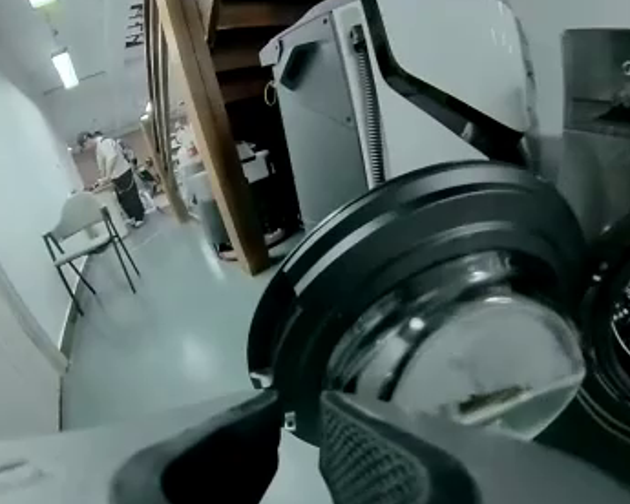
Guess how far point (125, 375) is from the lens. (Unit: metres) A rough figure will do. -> 1.09 metres.
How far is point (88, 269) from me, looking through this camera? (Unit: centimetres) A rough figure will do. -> 239 centimetres.
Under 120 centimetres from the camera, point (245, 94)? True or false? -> False.
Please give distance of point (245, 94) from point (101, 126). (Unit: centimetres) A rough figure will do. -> 321 centimetres.
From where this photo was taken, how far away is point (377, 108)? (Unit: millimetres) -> 589 millimetres.
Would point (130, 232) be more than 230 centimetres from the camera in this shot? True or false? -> True.
